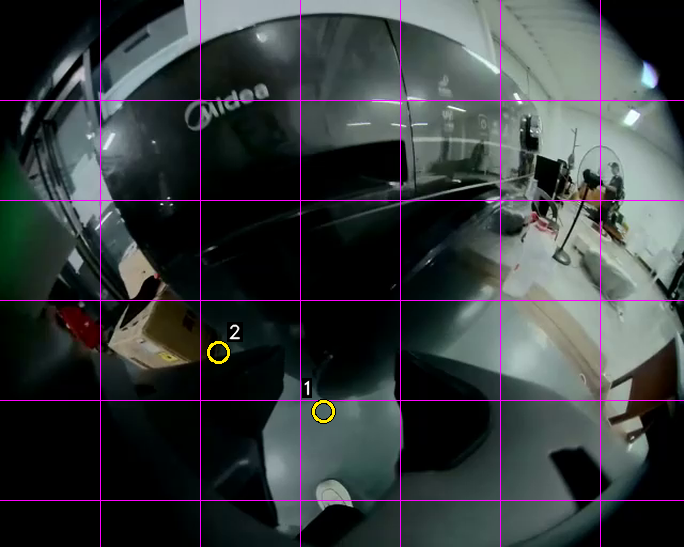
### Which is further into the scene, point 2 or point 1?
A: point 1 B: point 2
B

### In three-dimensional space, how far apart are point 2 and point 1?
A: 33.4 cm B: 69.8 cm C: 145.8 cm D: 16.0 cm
B

